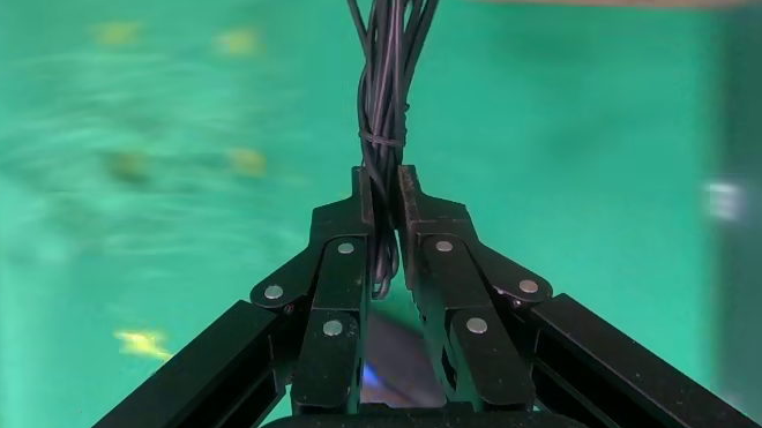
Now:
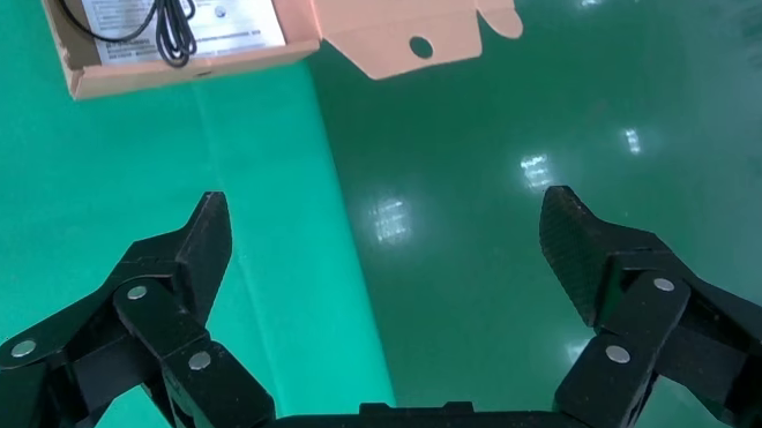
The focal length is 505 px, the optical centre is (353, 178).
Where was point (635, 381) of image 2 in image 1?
on the gripper
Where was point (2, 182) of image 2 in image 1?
[312, 110]
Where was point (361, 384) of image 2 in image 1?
hidden
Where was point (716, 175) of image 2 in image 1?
out of view
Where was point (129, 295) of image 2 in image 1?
on the gripper
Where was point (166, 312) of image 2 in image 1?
on the gripper
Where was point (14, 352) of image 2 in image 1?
on the gripper
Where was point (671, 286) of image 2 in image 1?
on the gripper
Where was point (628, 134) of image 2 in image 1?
out of view
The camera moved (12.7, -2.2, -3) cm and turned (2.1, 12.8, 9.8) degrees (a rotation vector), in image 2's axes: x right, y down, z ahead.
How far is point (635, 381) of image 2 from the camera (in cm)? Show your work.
In image 1: it moves with the camera, so can't triangulate
Depth by eye ≈ 7.6 cm
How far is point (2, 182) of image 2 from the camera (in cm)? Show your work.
In image 1: (312, 110)
Lens distortion: small
With the camera's turn undone = (312, 110) rotated by (-2.1, -12.8, -9.8) degrees = (185, 144)
Parallax in x = 185 − 2 = 183 px
Pixels from centre = 185 − 353 = -168 px
Depth = (focal length × move right − pixels from centre × move ahead) ÷ parallax = (505 × 12.7 − (-168) × (-3)) ÷ 183 = (6413.5 − 504) ÷ 183 = 5909.5 ÷ 183 = 32.3 cm
